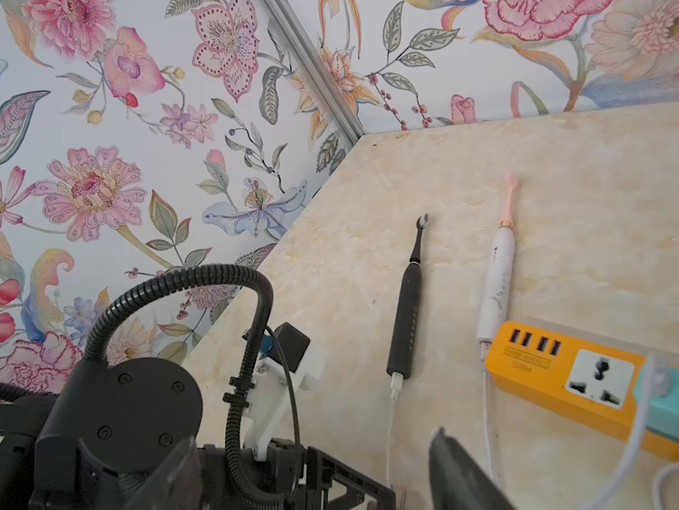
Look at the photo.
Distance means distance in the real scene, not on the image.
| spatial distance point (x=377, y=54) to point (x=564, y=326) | 52 cm |
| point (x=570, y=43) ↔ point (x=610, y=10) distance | 5 cm |
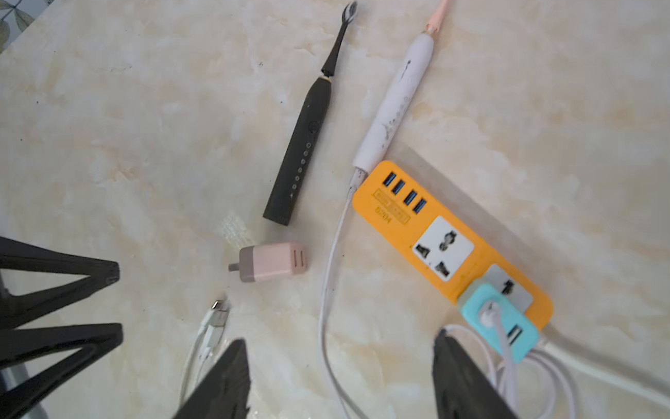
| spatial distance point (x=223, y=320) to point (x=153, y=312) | 8 cm |
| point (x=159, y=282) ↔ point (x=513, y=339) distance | 31 cm |
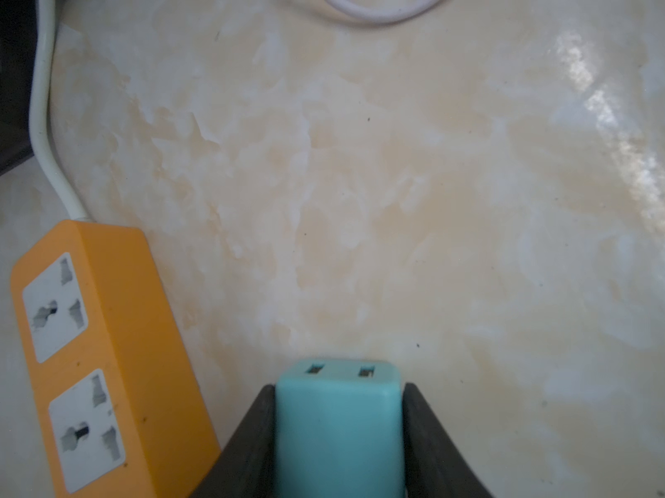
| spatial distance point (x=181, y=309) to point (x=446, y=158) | 13 cm |
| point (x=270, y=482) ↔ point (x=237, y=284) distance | 7 cm |
